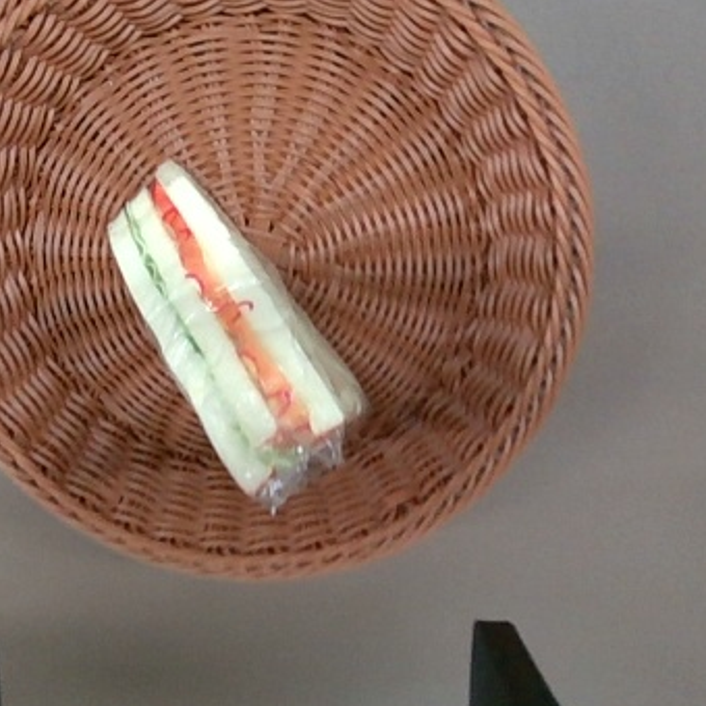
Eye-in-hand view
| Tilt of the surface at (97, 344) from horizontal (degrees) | 5° |
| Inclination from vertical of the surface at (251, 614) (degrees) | 90° |
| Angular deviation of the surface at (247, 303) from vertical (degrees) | 45° |
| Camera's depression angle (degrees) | 74° |
